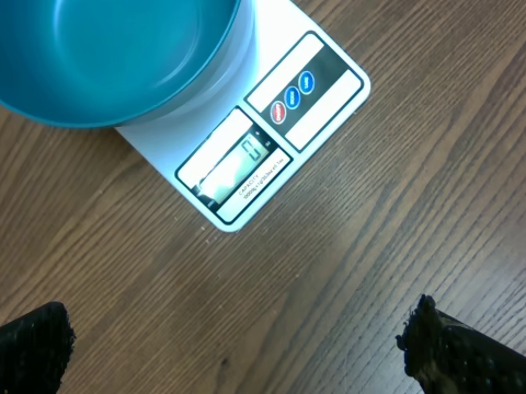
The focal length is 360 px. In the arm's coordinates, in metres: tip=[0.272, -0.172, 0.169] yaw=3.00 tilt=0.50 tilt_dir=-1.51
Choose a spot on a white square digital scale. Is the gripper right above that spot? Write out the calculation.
White square digital scale: pixel (233, 136)
Where the gripper would land: (269, 249)
Offset right in the image ≈ -0.025 m
Offset up in the image ≈ 0.082 m
Image right, in the arm's axes = (cos(yaw), sin(yaw)) = (cos(3.00), sin(3.00)) = (-0.990, 0.141)
Image up, in the arm's axes = (-sin(yaw), cos(yaw)) = (-0.141, -0.990)
Move = offset right × image right + offset up × image up = -0.025 × (-0.990, 0.141) + 0.082 × (-0.141, -0.990) = (0.013, -0.085) m
New position = tip + move = (0.272, -0.172) + (0.013, -0.085) = (0.285, -0.257) m
Length of the move = √(0.013² + (-0.085)²) = 0.086 m
Lined up (within 0.02 m)? 0.086 ≥ 0.02, so no
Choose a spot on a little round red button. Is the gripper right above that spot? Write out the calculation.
Little round red button: pixel (277, 108)
Where the gripper would land: (269, 249)
Offset right in the image ≈ 0.006 m
Offset up in the image ≈ 0.102 m
Image right, in the arm's axes = (cos(yaw), sin(yaw)) = (cos(3.00), sin(3.00)) = (-0.990, 0.141)
Image up, in the arm's axes = (-sin(yaw), cos(yaw)) = (-0.141, -0.990)
Move = offset right × image right + offset up × image up = 0.006 × (-0.990, 0.141) + 0.102 × (-0.141, -0.990) = (-0.020, -0.100) m
New position = tip + move = (0.272, -0.172) + (-0.020, -0.100) = (0.252, -0.272) m
Length of the move = √((-0.020)² + (-0.100)²) = 0.102 m
Lined up (within 0.02 m)? 0.102 ≥ 0.02, so no
